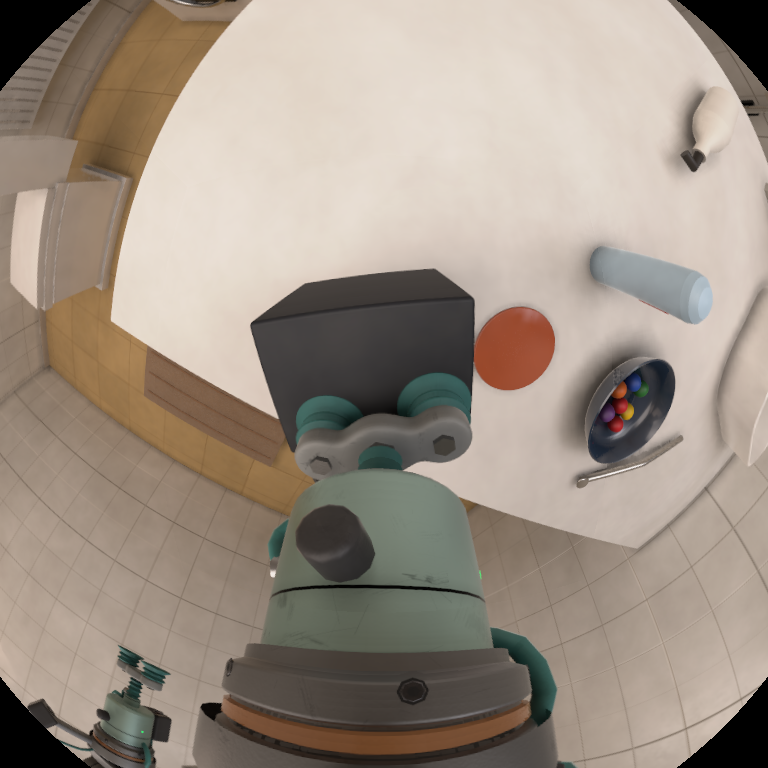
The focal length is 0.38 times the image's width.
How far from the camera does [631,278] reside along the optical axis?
0.18 meters

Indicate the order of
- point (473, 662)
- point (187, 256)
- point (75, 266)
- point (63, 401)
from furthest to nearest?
1. point (63, 401)
2. point (75, 266)
3. point (187, 256)
4. point (473, 662)

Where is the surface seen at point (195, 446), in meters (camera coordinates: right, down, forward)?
(-1.110, 0.368, 1.439)

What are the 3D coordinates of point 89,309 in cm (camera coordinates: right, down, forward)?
(-164.6, -41.7, 98.9)

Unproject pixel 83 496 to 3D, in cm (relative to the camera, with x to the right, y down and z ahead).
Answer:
(-166.7, 62.4, 90.1)

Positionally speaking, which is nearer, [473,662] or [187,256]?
[473,662]

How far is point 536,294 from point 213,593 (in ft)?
5.79

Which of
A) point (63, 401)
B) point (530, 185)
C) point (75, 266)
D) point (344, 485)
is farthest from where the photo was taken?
point (63, 401)

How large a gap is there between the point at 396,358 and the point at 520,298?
217 millimetres

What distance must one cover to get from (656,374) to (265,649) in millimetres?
480

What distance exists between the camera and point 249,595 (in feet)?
3.81

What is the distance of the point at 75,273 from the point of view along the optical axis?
0.68 meters

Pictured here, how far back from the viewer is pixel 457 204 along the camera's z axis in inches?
8.79

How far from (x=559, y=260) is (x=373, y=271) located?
0.19 m

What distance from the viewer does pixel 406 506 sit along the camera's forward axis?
0.189 feet

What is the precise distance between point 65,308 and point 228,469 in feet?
4.99

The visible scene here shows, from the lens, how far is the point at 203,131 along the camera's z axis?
0.17 metres

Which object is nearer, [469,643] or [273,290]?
[469,643]

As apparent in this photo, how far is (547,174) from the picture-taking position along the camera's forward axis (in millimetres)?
200

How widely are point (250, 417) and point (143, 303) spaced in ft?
3.67

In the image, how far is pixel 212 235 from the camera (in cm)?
23.1

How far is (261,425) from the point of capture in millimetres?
1313

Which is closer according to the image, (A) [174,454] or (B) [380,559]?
(B) [380,559]
